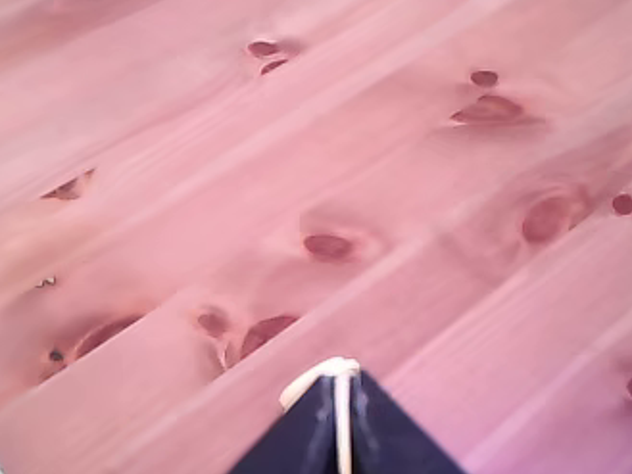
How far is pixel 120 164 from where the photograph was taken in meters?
0.45

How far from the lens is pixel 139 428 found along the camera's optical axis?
35.9 cm

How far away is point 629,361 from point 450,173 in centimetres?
12.7

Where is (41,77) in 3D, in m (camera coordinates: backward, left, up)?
(-0.483, 0.154, 0.090)

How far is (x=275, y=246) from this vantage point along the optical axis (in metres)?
0.41

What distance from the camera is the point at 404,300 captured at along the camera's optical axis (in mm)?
398

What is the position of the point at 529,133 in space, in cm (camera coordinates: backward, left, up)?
(-46.3, -11.4, 5.6)

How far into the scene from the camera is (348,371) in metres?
0.35

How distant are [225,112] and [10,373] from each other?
0.18 m

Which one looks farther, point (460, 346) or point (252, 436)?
point (460, 346)

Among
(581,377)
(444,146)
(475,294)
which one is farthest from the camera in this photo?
(444,146)

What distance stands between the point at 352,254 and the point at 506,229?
3.02 inches

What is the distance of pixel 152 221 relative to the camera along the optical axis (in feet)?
1.39

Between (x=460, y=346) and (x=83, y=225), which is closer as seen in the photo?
(x=460, y=346)

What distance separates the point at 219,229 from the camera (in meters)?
0.42

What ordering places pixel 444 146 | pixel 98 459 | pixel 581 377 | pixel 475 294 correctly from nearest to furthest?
pixel 98 459 < pixel 581 377 < pixel 475 294 < pixel 444 146

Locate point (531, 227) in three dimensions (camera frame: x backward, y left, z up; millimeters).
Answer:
(-424, -105, 5)

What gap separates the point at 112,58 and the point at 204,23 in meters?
0.06

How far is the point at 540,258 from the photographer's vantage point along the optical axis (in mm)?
413

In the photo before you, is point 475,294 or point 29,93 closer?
point 475,294

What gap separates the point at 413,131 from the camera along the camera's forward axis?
18.21 inches

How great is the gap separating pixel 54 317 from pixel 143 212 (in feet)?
0.23

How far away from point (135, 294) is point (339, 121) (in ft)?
0.48
